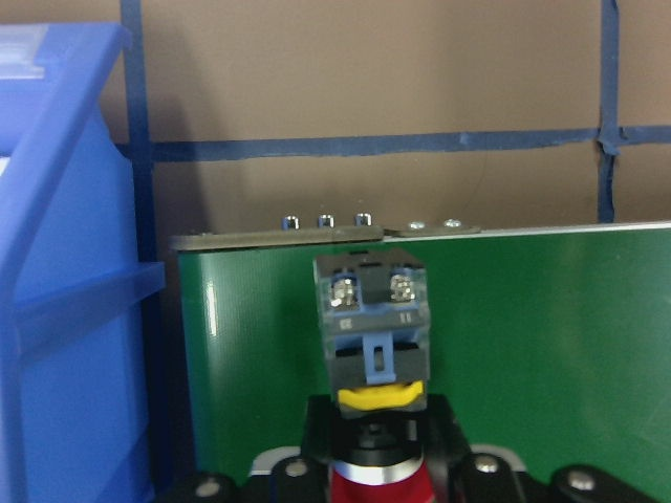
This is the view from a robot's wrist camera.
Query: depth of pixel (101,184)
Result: 196 millimetres
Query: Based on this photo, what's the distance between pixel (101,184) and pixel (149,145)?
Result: 57 millimetres
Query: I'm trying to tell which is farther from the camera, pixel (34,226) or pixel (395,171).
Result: pixel (395,171)
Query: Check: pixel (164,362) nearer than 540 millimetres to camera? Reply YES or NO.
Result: YES
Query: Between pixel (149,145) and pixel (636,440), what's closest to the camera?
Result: pixel (636,440)
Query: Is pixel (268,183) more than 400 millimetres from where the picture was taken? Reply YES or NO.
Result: NO
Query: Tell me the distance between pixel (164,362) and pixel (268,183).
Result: 108 millimetres
